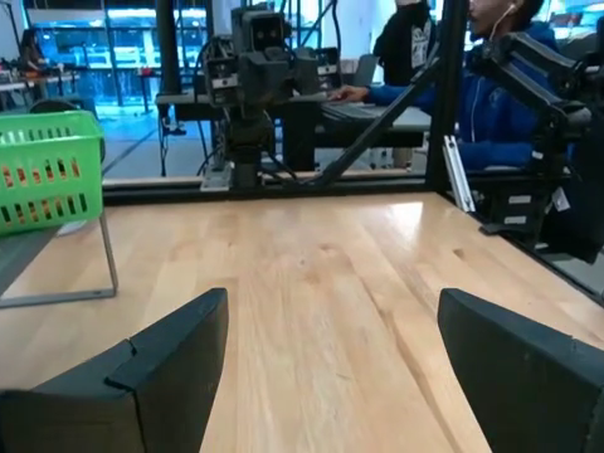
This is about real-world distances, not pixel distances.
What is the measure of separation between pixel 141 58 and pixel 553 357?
4769 mm

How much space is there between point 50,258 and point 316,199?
42.7 cm

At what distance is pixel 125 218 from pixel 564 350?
0.68 m

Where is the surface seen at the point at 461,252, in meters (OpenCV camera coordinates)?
(0.211, 0.034, 0.541)

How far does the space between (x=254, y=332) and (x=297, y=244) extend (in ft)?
0.66

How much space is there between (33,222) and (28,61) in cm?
478.2

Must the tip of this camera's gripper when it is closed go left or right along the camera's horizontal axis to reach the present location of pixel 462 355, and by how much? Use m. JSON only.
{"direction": "right", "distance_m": 0.028}

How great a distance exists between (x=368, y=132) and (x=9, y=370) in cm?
61.4

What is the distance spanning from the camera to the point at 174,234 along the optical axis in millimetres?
596

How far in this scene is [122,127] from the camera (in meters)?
4.39

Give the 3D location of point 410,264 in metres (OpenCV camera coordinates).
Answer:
(0.135, 0.048, 0.506)

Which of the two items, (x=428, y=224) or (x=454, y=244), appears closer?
(x=454, y=244)

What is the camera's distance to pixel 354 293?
17.43 inches

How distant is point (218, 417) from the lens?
28.7 centimetres

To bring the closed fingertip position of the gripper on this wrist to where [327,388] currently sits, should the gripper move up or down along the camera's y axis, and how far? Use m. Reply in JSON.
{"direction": "down", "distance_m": 0.105}

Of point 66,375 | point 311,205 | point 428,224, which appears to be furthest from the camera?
point 311,205

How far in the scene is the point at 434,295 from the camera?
1.441ft

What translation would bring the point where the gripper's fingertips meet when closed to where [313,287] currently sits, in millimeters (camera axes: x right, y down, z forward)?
(4, 48, 348)

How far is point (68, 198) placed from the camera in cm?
25.3

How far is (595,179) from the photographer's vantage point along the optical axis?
1.28 m

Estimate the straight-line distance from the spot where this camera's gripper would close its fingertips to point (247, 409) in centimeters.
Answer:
22.3

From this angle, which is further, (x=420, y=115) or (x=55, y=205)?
(x=420, y=115)

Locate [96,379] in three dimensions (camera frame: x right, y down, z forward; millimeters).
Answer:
(-31, 23, 60)

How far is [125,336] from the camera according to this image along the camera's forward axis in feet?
1.23

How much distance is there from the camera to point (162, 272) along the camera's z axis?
19.29 inches

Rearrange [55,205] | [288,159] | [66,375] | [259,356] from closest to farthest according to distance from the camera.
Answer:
1. [66,375]
2. [55,205]
3. [259,356]
4. [288,159]
